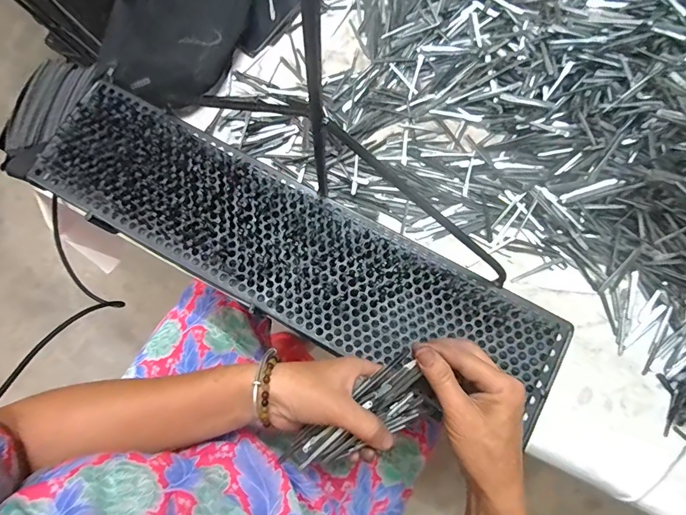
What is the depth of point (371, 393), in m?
0.333
